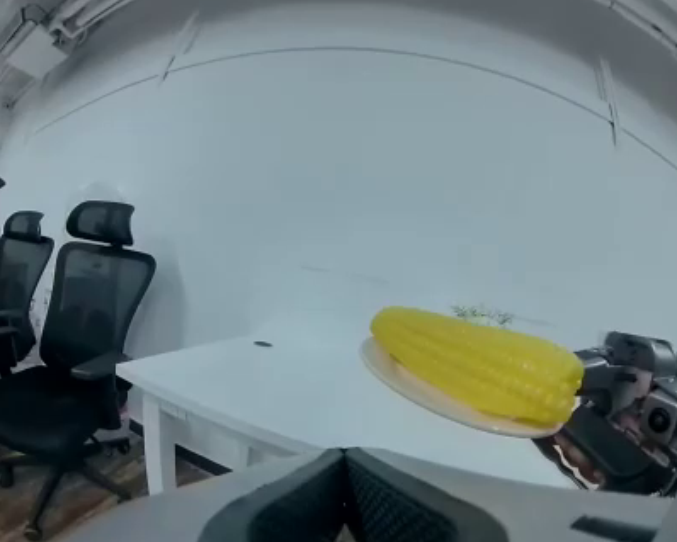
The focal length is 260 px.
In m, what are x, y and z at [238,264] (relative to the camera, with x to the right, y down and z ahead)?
(-0.426, -0.038, 1.073)

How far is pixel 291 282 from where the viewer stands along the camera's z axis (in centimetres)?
102.6

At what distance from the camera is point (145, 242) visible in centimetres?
117.9

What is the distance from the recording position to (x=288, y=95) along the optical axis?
45.50 inches

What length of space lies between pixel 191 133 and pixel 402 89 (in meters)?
1.06

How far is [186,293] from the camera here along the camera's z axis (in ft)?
3.60

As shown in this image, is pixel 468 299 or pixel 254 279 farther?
pixel 254 279

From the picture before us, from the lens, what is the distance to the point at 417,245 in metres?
0.97

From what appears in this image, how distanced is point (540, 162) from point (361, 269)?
0.93 m

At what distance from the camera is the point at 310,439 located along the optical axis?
1.117ft

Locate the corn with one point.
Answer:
(480, 362)

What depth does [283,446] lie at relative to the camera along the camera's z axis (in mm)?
335

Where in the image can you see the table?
[250,386]

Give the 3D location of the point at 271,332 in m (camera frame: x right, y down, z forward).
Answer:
(-0.278, 0.246, 1.011)

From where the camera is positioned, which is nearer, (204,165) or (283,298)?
(283,298)

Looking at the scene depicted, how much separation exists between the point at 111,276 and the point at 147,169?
678 millimetres

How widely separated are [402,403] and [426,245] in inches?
24.07

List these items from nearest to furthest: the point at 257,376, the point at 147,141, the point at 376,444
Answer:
the point at 376,444
the point at 257,376
the point at 147,141

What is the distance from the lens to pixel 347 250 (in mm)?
1010
